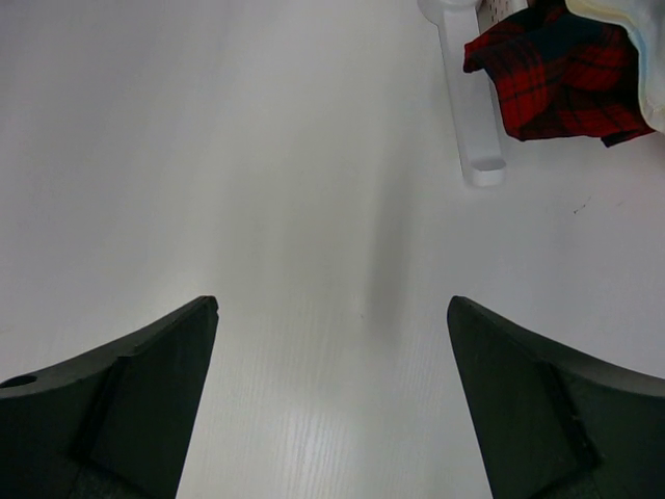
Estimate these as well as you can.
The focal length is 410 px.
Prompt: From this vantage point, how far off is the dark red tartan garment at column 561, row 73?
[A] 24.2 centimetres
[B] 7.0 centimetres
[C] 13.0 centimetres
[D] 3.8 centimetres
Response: A

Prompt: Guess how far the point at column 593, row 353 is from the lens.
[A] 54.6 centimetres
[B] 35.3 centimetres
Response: B

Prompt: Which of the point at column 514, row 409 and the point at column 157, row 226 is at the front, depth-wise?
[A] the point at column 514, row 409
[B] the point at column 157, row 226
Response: A

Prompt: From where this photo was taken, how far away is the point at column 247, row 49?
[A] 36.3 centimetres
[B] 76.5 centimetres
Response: A

